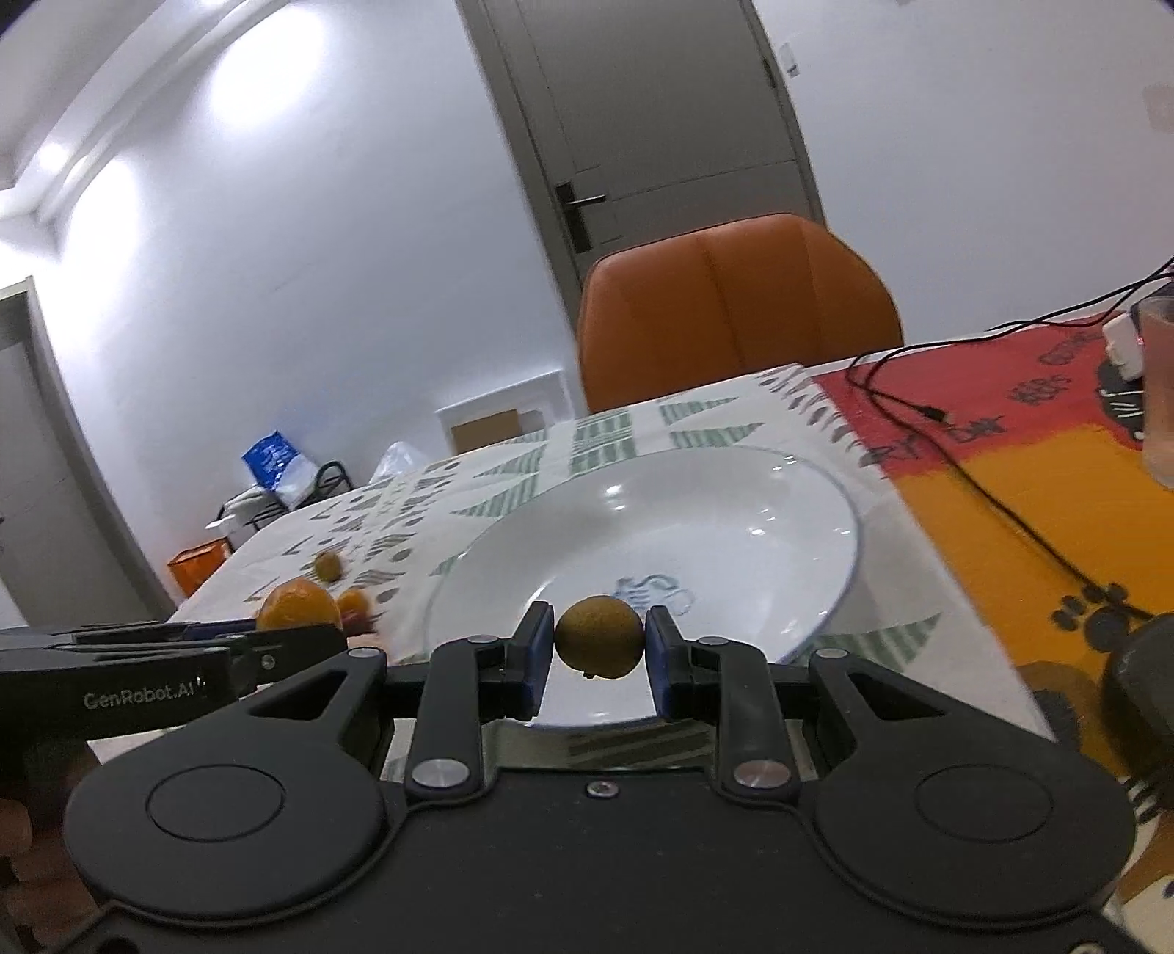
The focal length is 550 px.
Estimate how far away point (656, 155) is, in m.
1.45
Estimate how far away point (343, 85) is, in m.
1.34
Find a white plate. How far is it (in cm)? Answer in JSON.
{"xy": [800, 514], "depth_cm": 25.3}
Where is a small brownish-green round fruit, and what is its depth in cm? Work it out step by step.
Pixel: (599, 635)
Edges: (600, 595), (600, 677)
Size in pixels = 677 - 595 = 82 px
Actual size ≈ 2.0 cm
Distance from the camera = focal length × actual size / size in pixels = 550 × 2.0 / 82 = 13.4 cm
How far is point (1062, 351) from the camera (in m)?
0.37
